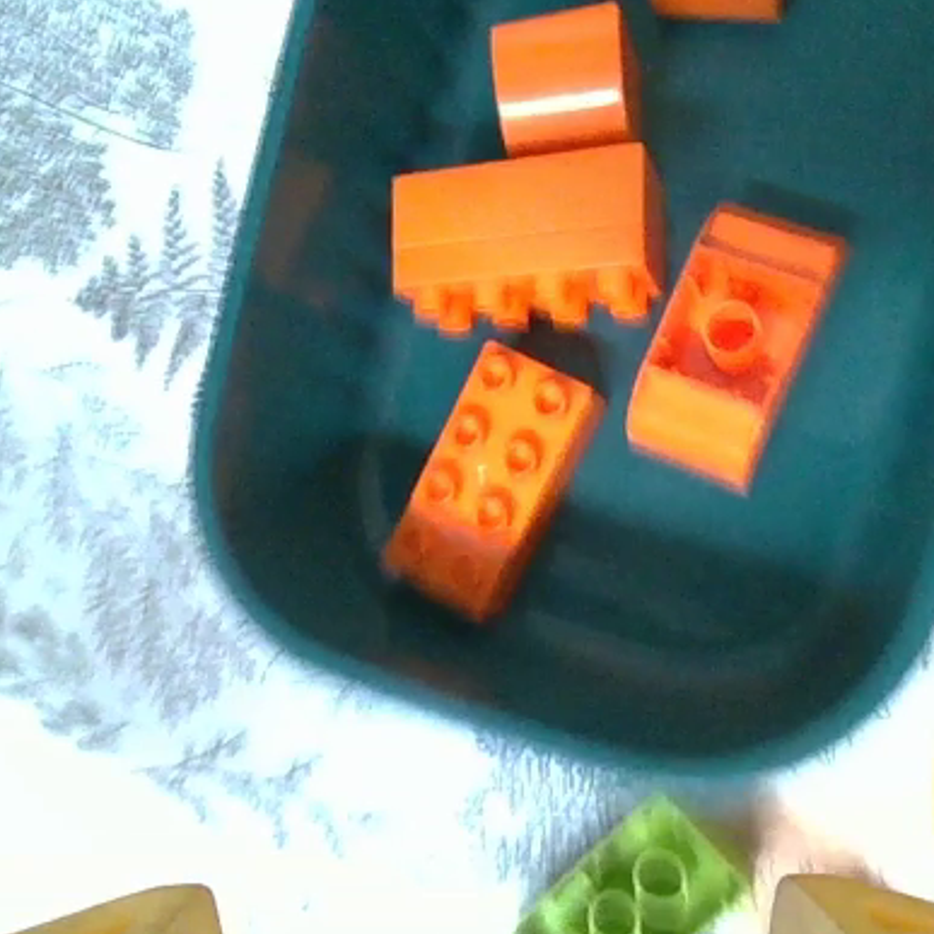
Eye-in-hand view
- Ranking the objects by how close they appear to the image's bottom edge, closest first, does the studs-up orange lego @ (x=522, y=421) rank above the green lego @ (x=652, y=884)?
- No.
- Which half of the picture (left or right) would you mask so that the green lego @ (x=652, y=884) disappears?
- Right.
